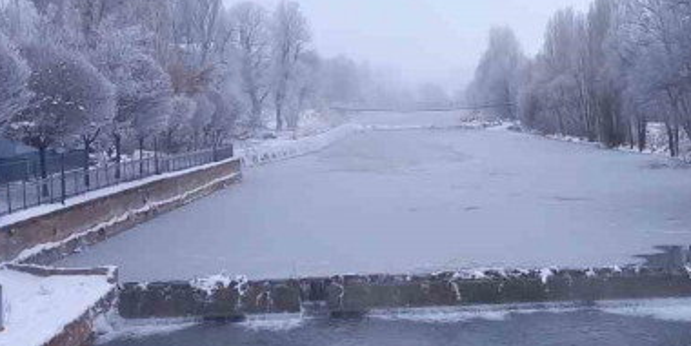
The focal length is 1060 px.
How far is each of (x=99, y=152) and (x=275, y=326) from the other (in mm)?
24185

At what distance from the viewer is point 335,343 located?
15.8m

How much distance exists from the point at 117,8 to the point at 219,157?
33.6 ft

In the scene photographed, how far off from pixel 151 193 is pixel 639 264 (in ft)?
54.1

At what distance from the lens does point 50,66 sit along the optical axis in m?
27.1

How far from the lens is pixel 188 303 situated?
18.1 m

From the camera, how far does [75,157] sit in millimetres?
37804

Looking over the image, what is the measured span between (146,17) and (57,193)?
16.8m

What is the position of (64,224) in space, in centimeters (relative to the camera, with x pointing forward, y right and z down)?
(2308, -576, 109)

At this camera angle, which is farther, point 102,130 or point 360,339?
point 102,130

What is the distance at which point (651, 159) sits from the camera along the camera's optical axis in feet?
191

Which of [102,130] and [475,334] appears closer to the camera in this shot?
[475,334]

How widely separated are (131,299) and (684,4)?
22935 millimetres

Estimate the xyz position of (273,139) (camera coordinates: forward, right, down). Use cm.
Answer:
(8107, -522, -250)

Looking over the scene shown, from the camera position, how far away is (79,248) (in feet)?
77.8

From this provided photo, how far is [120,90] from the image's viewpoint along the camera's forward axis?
3252 cm

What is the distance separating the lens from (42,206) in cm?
2286

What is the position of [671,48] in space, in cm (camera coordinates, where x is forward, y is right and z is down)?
(3497, 1102, -423)

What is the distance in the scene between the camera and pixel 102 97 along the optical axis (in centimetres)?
2784

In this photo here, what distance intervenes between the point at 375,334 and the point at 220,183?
26830mm
